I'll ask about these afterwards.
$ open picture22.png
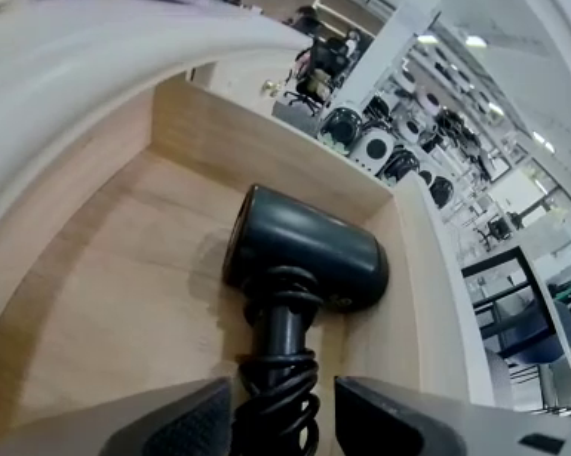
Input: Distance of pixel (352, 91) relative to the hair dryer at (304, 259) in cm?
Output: 274.3
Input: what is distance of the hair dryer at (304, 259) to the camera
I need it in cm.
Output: 12.8
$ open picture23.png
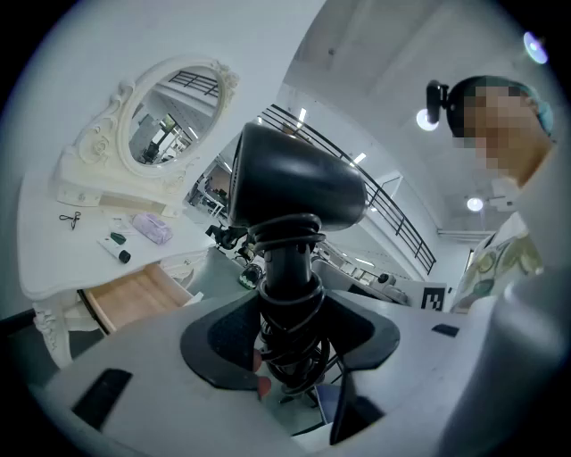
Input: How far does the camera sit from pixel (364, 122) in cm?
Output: 310.9
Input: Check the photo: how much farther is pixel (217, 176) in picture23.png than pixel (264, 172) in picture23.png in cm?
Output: 537.2
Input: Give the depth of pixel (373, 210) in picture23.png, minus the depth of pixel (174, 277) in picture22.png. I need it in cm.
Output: 306.5
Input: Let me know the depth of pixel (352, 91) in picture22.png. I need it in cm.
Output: 229.2
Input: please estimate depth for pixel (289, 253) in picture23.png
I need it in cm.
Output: 9.5
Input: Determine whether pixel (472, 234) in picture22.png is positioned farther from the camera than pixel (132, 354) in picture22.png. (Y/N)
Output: Y
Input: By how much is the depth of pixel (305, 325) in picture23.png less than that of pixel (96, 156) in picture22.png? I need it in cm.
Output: 5.9
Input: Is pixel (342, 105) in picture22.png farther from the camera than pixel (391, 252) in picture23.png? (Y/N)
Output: N
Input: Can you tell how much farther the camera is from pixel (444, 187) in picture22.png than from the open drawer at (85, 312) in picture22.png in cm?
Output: 222.6
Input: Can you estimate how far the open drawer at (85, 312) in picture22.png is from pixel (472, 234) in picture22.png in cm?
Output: 477.2
